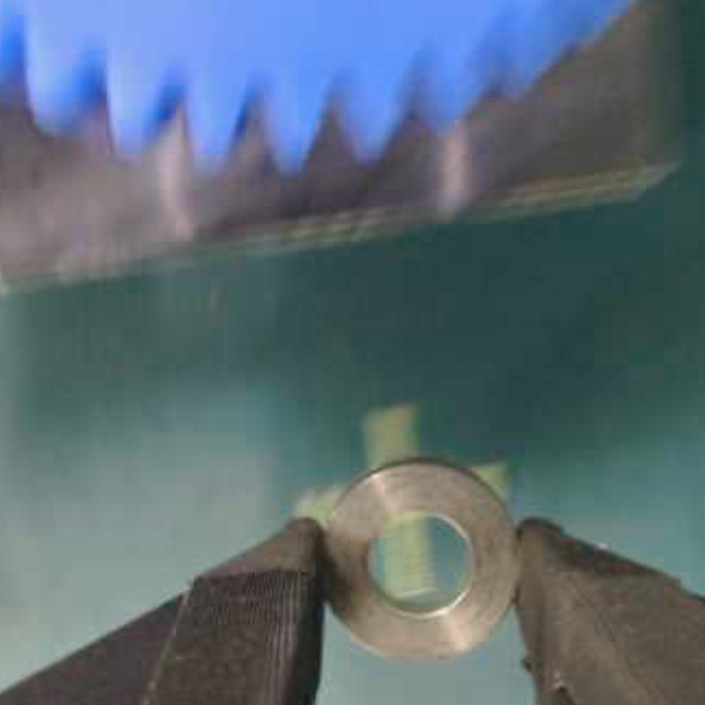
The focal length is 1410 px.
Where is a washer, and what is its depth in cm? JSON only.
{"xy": [421, 486], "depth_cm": 15.1}
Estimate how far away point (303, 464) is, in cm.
19.5
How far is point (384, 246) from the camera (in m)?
0.187
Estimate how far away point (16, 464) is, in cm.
19.4
